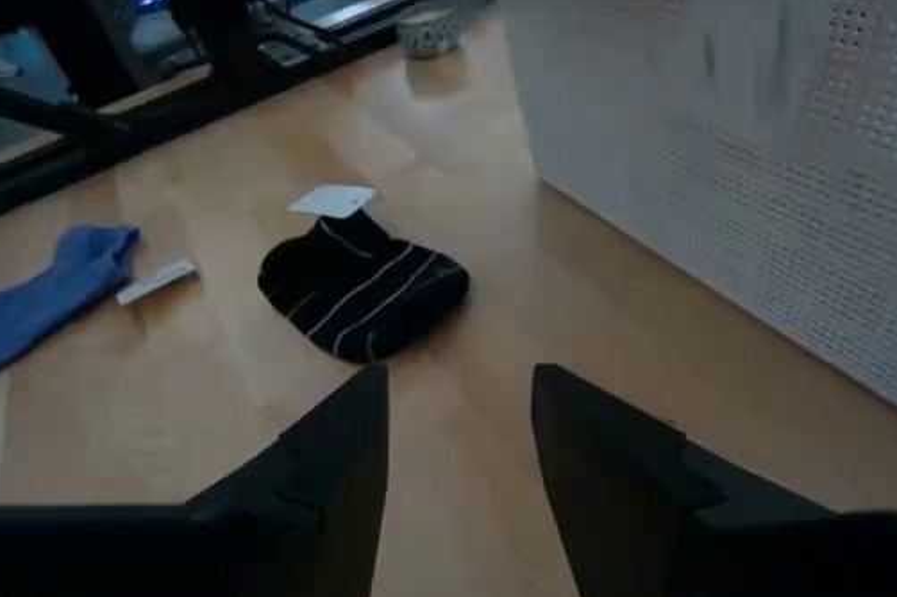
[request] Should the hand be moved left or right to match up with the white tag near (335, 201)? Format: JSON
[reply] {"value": "left"}
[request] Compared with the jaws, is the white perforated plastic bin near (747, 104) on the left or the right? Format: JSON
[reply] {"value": "right"}
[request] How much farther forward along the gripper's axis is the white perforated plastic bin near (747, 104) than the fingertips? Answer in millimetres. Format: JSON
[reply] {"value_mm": 106}
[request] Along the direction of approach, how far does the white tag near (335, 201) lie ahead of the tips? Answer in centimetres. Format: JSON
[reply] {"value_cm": 26.3}
